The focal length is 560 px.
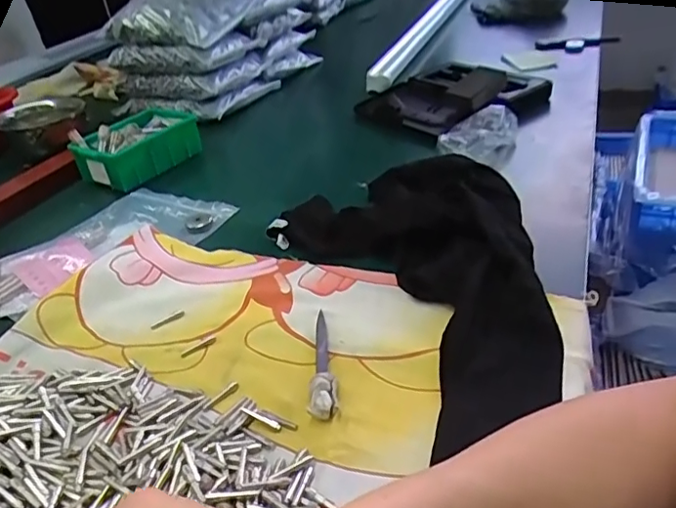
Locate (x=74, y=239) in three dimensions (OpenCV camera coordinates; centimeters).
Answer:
(-27.0, -1.5, 57.7)

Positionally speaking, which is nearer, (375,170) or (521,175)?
(521,175)

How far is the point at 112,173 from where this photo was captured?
672 millimetres

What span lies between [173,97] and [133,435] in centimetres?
60.5

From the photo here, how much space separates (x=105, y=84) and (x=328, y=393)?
2.864 feet

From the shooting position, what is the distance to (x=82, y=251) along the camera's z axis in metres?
0.561

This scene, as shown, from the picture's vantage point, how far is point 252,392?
390mm

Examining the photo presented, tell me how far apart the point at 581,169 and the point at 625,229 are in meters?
0.494

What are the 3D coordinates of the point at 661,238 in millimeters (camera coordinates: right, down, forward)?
(540, -25, 937)

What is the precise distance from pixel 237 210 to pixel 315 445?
13.47 inches

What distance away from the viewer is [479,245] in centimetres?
44.3

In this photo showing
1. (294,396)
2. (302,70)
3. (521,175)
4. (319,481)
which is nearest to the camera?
(319,481)

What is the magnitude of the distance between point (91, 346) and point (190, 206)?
224 mm

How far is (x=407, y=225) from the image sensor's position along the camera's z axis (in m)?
0.487

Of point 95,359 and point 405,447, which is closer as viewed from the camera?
point 405,447

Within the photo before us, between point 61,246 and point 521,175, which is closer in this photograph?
point 61,246

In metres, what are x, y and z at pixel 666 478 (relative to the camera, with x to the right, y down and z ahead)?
(0.150, 0.102, 0.256)

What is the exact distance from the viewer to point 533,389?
0.346 meters

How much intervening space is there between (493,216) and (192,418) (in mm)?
288

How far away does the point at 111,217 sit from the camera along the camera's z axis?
0.617 meters

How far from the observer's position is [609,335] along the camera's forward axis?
980 millimetres

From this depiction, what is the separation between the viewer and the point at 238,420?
362 millimetres

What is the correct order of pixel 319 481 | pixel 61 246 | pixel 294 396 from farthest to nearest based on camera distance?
pixel 61 246, pixel 294 396, pixel 319 481
